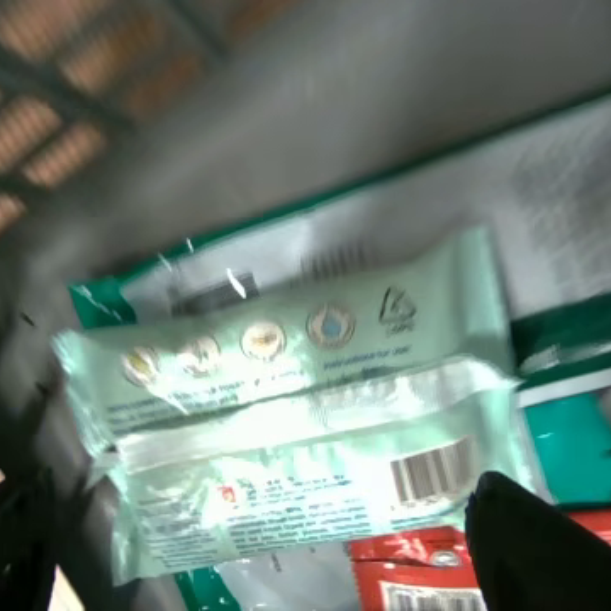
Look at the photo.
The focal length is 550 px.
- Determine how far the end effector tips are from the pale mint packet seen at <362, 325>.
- Approx. 6.3 cm.
